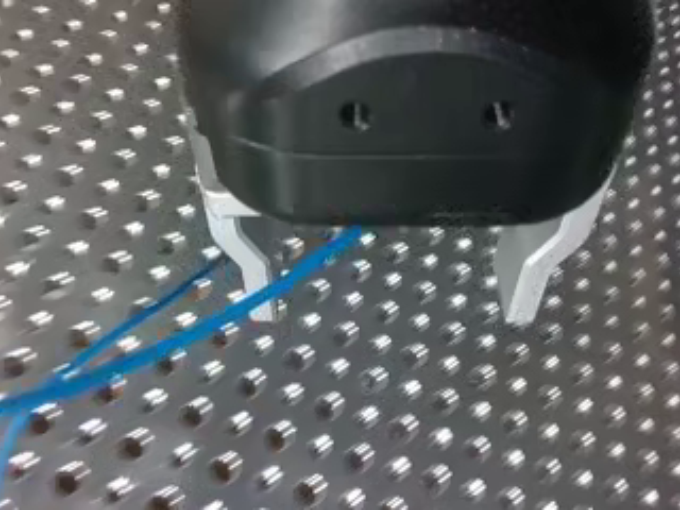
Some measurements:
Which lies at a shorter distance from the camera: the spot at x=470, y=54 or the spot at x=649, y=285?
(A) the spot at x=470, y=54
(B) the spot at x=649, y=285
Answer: (A) the spot at x=470, y=54
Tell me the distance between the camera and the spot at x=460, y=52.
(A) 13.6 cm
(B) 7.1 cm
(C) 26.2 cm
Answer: (B) 7.1 cm
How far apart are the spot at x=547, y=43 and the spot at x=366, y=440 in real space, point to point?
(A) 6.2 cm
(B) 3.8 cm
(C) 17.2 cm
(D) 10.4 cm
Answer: (C) 17.2 cm
